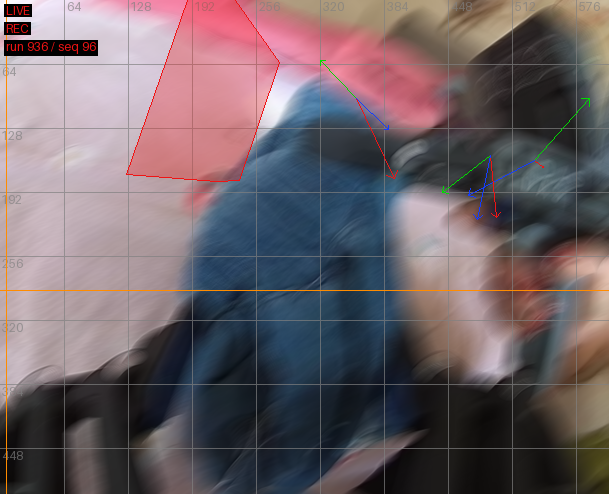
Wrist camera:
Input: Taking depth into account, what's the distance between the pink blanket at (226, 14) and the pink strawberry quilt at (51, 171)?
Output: Approximately 0.616 m.
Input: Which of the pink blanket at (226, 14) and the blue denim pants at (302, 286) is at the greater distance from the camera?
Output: The pink blanket.
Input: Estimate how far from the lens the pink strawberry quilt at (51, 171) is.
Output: Approximately 0.191 m.
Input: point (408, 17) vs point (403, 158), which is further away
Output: Point (408, 17).
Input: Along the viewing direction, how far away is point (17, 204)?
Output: Approximately 0.154 m.
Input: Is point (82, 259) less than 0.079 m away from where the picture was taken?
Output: No.
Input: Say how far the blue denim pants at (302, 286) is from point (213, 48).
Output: Approximately 0.643 m.
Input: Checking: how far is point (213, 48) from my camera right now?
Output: Approximately 0.537 m.
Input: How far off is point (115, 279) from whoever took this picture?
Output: Approximately 0.178 m.
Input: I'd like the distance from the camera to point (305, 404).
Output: Approximately 0.091 m.
